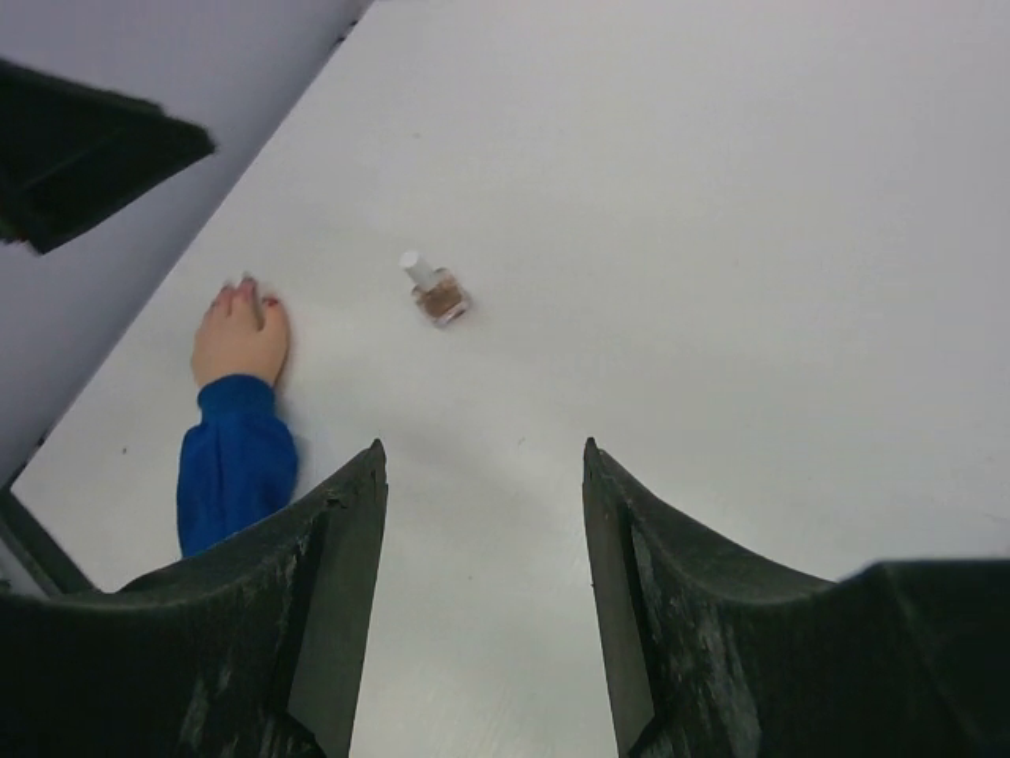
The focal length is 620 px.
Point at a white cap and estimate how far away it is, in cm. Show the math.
Pixel: (415, 267)
Edge pixels: (403, 255), (434, 286)
Span in pixels = √((434 - 403)² + (286 - 255)²) = 44 px
Actual span ≈ 3.2 cm
Depth = focal length · actual span / span in pixels = 620 · 3.2 / 44 = 45.1 cm
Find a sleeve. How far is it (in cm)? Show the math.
Pixel: (237, 458)
Edge pixels: (180, 465), (297, 465)
Span in pixels = 297 - 180 = 117 px
Actual span ≈ 8.1 cm
Depth = focal length · actual span / span in pixels = 620 · 8.1 / 117 = 42.9 cm
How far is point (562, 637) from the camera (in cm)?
35.4
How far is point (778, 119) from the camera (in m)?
0.455
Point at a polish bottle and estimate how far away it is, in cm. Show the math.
Pixel: (444, 300)
Edge pixels: (407, 253), (455, 316)
Span in pixels = √((455 - 407)² + (316 - 253)²) = 79 px
Actual span ≈ 6.1 cm
Depth = focal length · actual span / span in pixels = 620 · 6.1 / 79 = 47.9 cm
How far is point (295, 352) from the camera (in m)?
0.545
